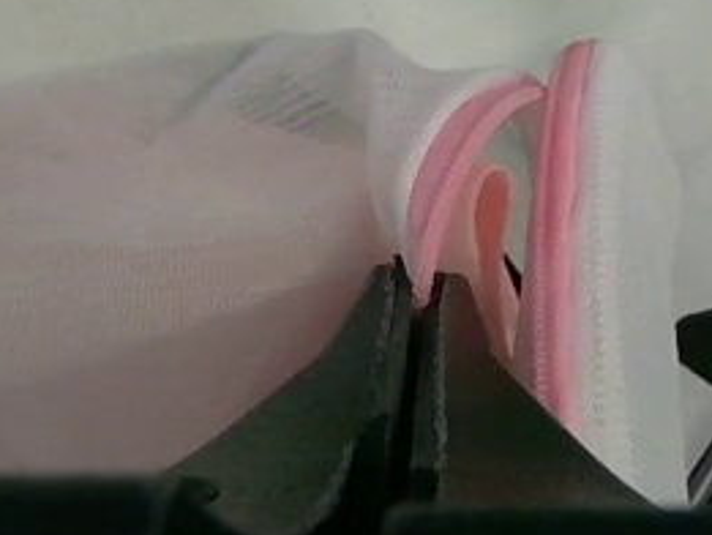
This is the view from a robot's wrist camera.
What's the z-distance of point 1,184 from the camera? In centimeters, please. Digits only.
23.7
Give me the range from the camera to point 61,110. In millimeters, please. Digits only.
261
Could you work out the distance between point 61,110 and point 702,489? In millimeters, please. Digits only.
471
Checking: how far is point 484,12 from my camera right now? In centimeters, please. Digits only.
44.5
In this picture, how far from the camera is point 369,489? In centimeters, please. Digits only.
7.9
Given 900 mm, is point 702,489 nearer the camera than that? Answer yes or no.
yes
